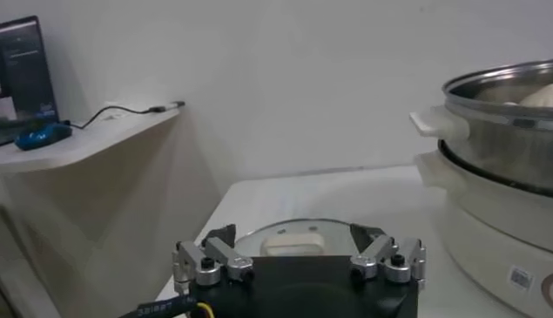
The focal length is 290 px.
### camera to the spot at <188, 13> distance pls
I need it in m. Answer in a sentence.
From the look of it, the spot at <188, 13> is 0.62 m from the camera.

### which is nearer, the spot at <431, 301> or the spot at <428, 74>
Answer in a sentence.
Of the spot at <428, 74> and the spot at <431, 301>, the one nearer the lens is the spot at <431, 301>.

### How far away from the viewer does the spot at <491, 84> sit? I need it in m. Answer in a sentence.
The spot at <491, 84> appears at a camera distance of 0.39 m.

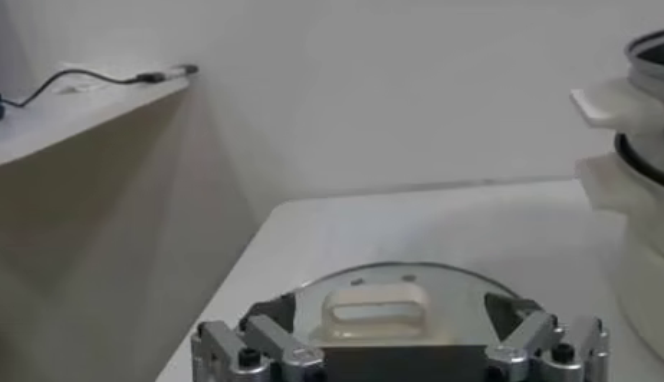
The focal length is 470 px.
### camera to the spot at <61, 196> distance pls
I need it in m. Answer in a sentence.
From the look of it, the spot at <61, 196> is 0.82 m from the camera.

### How far away from the viewer does the spot at <263, 161> sit? I need it in m. Answer in a sentence.
The spot at <263, 161> appears at a camera distance of 0.73 m.

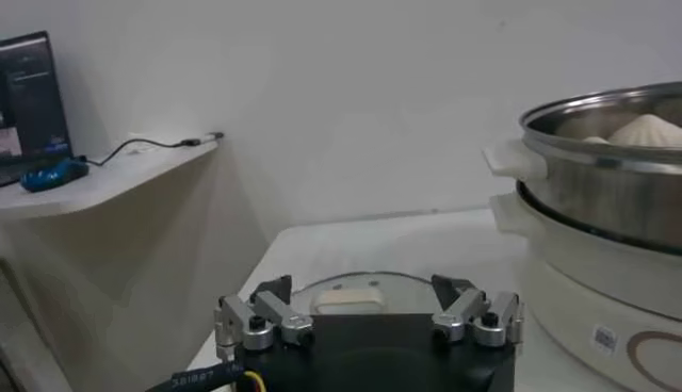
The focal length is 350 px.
### camera to the spot at <182, 62> distance pls
I need it in m. Answer in a sentence.
From the look of it, the spot at <182, 62> is 0.67 m from the camera.

### How far away from the viewer does the spot at <249, 26> sit? I need it in m. Answer in a sentence.
The spot at <249, 26> appears at a camera distance of 0.63 m.

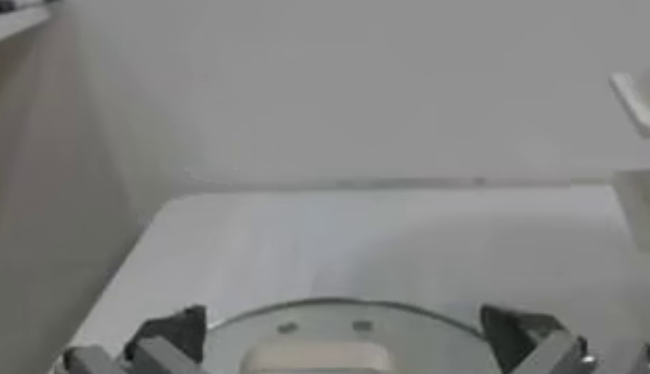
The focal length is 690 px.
### camera to the spot at <594, 335> distance pls
I need it in m. Answer in a sentence.
From the look of it, the spot at <594, 335> is 0.47 m from the camera.

### How far away from the viewer does the spot at <373, 249> sit? I need it in m. Answer in a sentence.
The spot at <373, 249> appears at a camera distance of 0.60 m.

